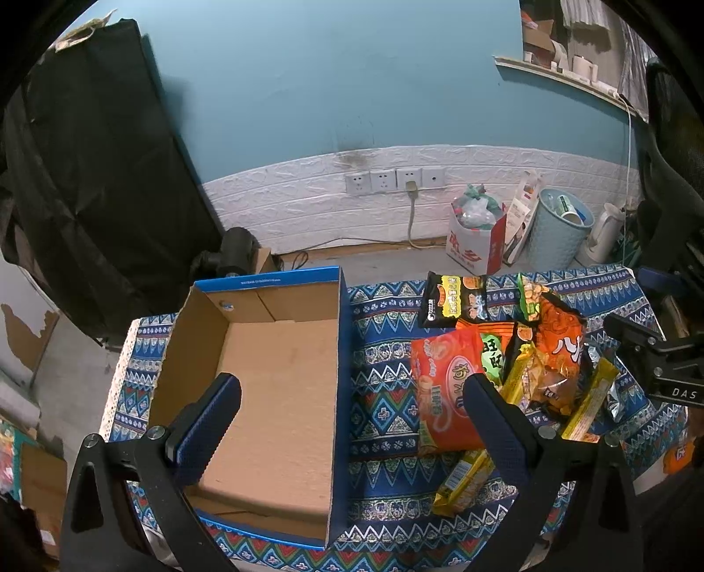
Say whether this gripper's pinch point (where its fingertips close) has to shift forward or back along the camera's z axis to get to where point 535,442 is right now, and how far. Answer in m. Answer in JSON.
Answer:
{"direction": "back", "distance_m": 0.073}

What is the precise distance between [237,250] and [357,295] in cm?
62.9

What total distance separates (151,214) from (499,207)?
1.043 meters

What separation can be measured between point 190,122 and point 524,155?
3.699ft

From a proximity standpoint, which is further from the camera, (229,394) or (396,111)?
(396,111)

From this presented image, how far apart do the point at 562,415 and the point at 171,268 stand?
0.958 meters

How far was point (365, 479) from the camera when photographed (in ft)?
0.855

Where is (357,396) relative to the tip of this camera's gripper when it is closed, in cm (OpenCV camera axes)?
(1.0, 9.4, 20.2)

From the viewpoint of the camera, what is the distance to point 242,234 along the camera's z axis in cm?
93.3

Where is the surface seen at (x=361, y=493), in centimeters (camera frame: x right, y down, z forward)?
(1.3, 22.8, 25.0)

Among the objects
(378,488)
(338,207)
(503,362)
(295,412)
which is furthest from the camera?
(338,207)

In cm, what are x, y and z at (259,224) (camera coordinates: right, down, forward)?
(-34.7, -27.3, 96.2)

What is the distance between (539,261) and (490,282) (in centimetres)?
67.2

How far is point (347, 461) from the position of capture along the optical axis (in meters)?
0.267

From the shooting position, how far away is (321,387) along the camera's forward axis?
0.349 metres

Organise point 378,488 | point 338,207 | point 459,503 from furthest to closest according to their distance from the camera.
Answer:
point 338,207 > point 378,488 > point 459,503

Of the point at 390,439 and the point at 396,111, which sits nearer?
the point at 390,439

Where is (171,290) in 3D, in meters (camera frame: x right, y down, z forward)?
(-0.537, -0.018, 0.681)

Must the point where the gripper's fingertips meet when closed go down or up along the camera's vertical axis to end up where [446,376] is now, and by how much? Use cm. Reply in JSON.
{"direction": "down", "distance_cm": 5.8}

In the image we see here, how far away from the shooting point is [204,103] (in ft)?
1.905

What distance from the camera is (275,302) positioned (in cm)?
38.5

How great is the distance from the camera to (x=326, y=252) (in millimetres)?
1068

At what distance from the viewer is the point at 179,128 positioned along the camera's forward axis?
0.628 meters

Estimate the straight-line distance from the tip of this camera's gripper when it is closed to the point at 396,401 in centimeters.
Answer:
21.0

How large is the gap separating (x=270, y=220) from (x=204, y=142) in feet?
1.280

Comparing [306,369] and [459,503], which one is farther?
[306,369]

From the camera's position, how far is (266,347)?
1.315 ft
